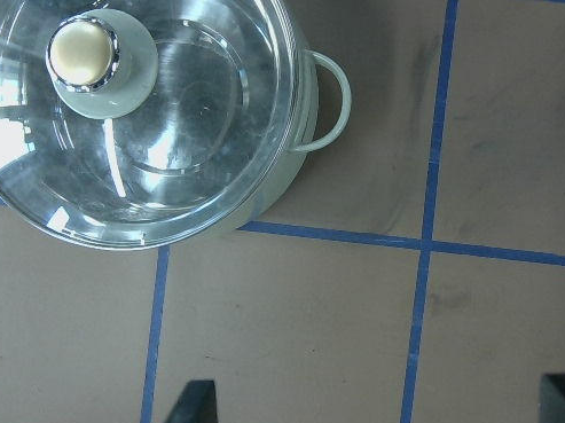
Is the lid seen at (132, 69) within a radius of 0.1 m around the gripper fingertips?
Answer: no
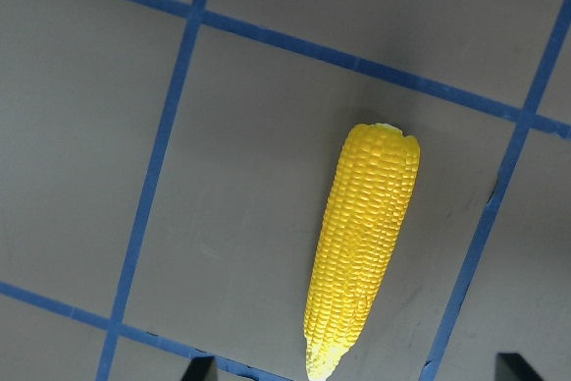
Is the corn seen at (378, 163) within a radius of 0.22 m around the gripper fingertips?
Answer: yes
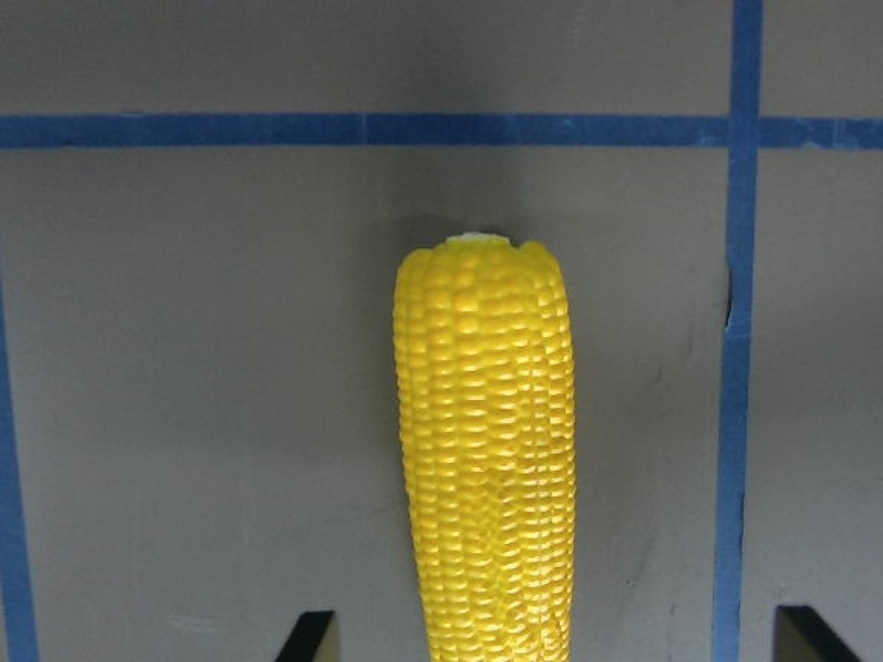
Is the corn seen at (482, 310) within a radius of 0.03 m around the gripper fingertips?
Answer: no
